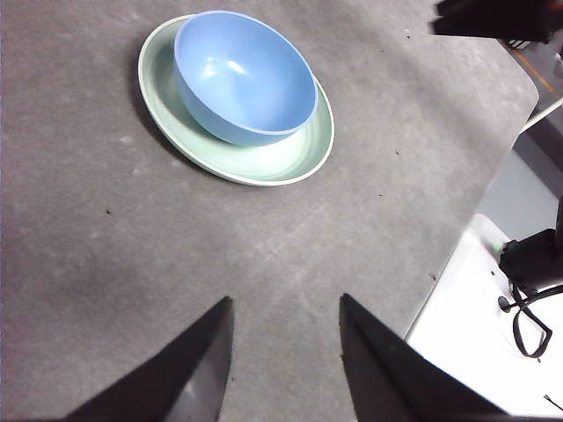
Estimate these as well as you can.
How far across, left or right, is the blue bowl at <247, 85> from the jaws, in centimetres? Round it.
4 centimetres to the left

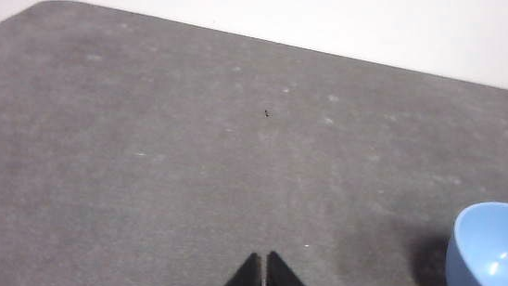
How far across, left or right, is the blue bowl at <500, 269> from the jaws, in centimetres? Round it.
17 centimetres to the right

